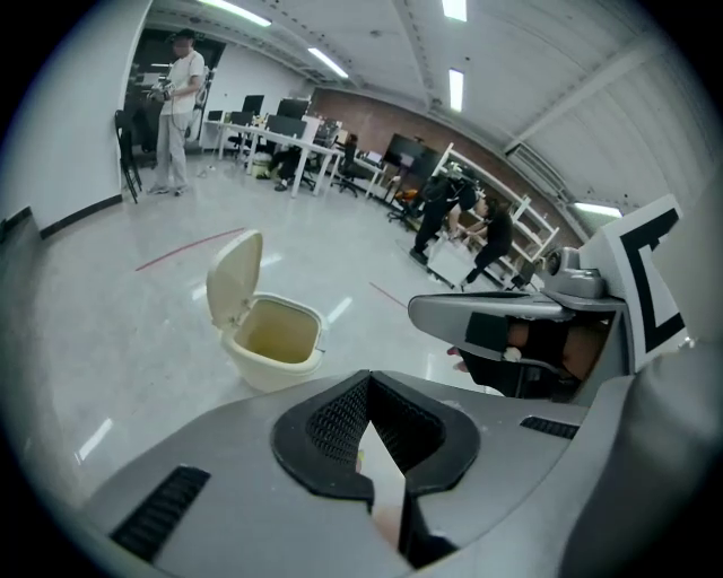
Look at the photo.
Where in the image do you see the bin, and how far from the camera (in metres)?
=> (272, 343), 0.62 meters
